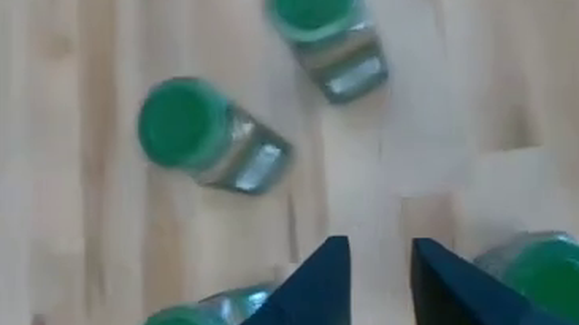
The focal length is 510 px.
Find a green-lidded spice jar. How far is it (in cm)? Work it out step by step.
Location: (316, 10)
Edge pixels: (287, 41), (365, 10)
Size in the image = √((365 - 287)² + (41 - 10)²) = 84 px
True size ≈ 3.9 cm
Distance from the camera = focal length · true size / size in the image = 510 · 3.9 / 84 = 23.7 cm
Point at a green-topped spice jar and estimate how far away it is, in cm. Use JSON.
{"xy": [541, 263], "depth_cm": 20.0}
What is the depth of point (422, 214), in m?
0.317
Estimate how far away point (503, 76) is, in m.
0.318
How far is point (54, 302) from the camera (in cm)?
35.8
